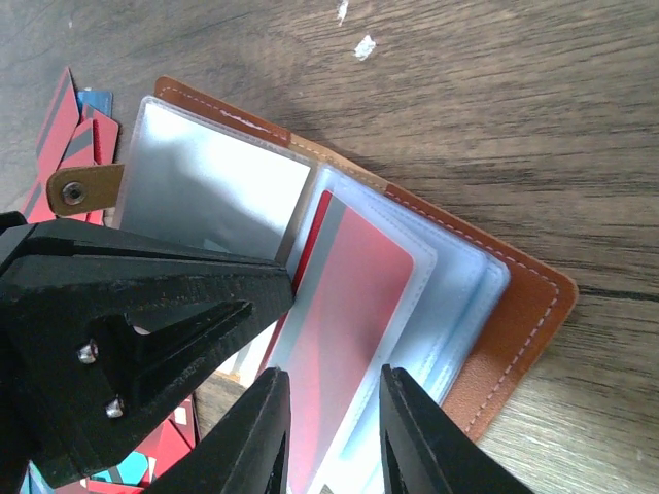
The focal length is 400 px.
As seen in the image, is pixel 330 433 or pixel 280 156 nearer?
pixel 330 433

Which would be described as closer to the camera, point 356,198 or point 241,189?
point 356,198

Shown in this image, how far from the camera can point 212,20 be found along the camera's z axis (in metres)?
0.182

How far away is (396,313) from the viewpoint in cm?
10.3

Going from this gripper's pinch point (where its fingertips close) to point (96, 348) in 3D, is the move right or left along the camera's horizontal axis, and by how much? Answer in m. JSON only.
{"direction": "left", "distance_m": 0.064}

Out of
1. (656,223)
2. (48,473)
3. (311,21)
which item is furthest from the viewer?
(311,21)

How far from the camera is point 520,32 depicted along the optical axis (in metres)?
0.102

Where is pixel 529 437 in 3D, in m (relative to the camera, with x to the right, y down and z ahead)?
(0.053, 0.050, 0.104)

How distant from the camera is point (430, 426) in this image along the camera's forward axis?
0.065 meters

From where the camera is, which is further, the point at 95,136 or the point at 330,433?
the point at 95,136

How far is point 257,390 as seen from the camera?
0.079 meters

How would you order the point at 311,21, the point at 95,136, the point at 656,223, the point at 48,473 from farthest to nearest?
the point at 95,136, the point at 311,21, the point at 48,473, the point at 656,223

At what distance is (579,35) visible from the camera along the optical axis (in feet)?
0.309

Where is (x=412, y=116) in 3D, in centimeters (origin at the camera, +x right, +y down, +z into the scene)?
(2.6, -4.0, 12.2)

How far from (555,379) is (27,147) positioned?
42.8 cm

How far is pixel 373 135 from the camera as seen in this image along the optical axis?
130 millimetres

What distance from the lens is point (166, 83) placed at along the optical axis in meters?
0.143

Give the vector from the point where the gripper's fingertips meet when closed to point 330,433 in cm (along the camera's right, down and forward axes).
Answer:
(-0.1, 2.0, 2.2)

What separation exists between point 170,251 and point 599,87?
126 millimetres

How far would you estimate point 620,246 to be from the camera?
91 millimetres

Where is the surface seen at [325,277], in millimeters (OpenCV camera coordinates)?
(0, 10, 127)

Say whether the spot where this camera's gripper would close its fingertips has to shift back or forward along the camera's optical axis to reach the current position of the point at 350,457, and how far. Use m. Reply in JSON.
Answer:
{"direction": "forward", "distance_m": 0.018}

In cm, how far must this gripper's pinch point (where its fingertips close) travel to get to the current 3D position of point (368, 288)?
2.9

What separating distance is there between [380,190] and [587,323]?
6.6 centimetres

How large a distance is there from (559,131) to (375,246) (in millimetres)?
54
